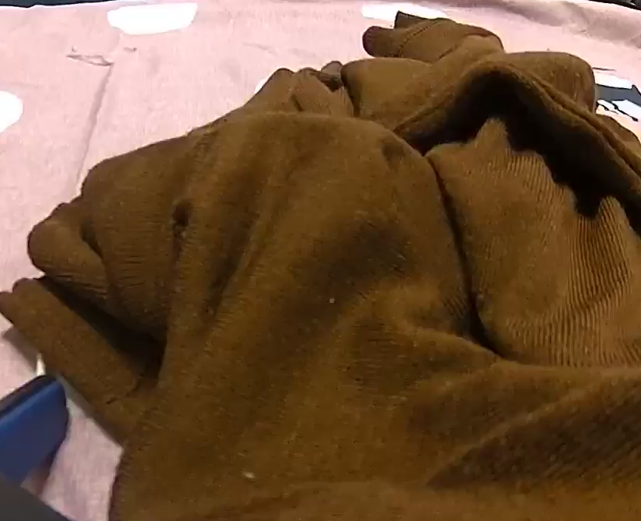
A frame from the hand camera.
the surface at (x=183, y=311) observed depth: 11.7 centimetres
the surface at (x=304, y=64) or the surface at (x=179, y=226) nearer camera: the surface at (x=179, y=226)
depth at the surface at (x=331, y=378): 10.8 centimetres
